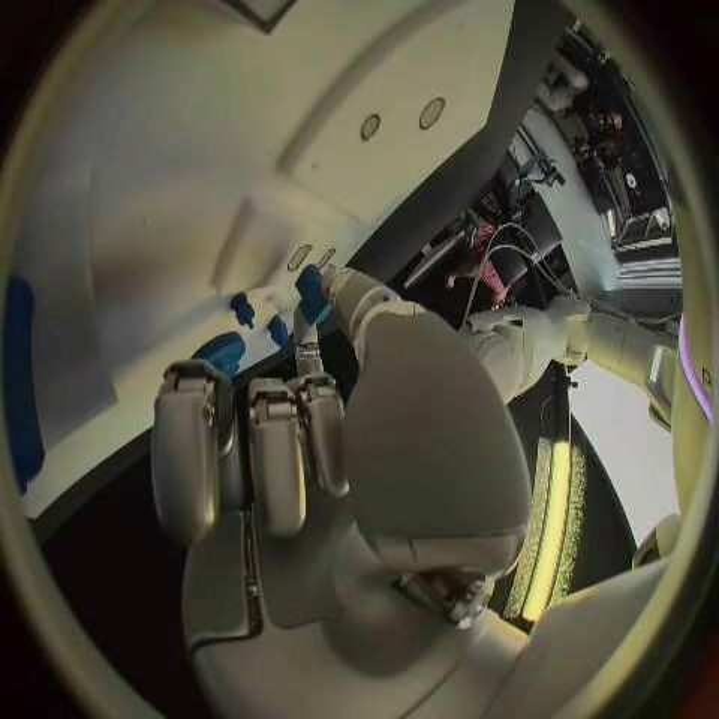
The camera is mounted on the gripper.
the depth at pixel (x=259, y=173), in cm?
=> 6.7 cm
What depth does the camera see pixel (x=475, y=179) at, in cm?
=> 27.5 cm
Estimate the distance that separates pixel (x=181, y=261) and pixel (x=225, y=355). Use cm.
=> 9.6 cm
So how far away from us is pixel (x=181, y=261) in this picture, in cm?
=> 6.9 cm
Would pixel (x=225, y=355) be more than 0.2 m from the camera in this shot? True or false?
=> false
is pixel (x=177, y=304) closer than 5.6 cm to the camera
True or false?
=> false
